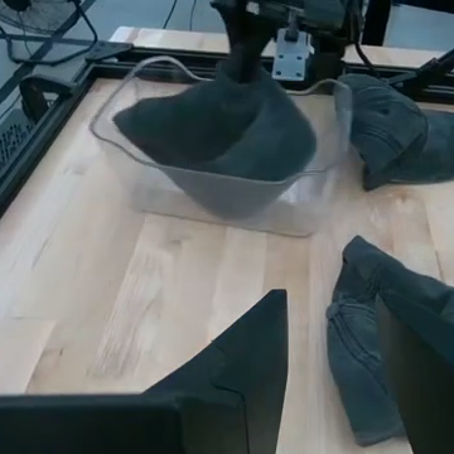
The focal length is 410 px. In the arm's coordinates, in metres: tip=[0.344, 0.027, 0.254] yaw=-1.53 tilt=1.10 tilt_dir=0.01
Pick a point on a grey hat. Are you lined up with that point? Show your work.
Grey hat: pixel (416, 144)
Where the gripper would land if lowered vertically: below the picture
Gap right in the picture ≈ 0.160 m
Gap up in the picture ≈ 0.366 m
Picture right, in the arm's axes = (cos(yaw), sin(yaw)) = (cos(-1.53), sin(-1.53)) = (0.041, -0.999)
Picture up, in the arm's axes = (-sin(yaw), cos(yaw)) = (0.999, 0.041)
Move = gap right * picture right + gap up * picture up = 0.160 * (0.041, -0.999) + 0.366 * (0.999, 0.041) = (0.372, -0.145) m
Goal = tip + move = (0.344, 0.027) + (0.372, -0.145) = (0.716, -0.118) m
Distance to move = sqrt(0.372^2 + (-0.145)^2) = 0.399 m
Lined up (within 0.02 m)? 0.399 >= 0.02, so no
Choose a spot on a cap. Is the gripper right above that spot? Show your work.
Cap: pixel (228, 130)
Where the gripper would land if lowered vertically: below the picture
Gap right in the picture ≈ -0.063 m
Gap up in the picture ≈ 0.294 m
Picture right, in the arm's axes = (cos(yaw), sin(yaw)) = (cos(-1.53), sin(-1.53)) = (0.041, -0.999)
Picture up, in the arm's axes = (-sin(yaw), cos(yaw)) = (0.999, 0.041)
Move = gap right * picture right + gap up * picture up = -0.063 * (0.041, -0.999) + 0.294 * (0.999, 0.041) = (0.291, 0.075) m
Goal = tip + move = (0.344, 0.027) + (0.291, 0.075) = (0.635, 0.102) m
Distance to move = sqrt(0.291^2 + 0.075^2) = 0.301 m
Lined up (within 0.02 m)? 0.301 >= 0.02, so no
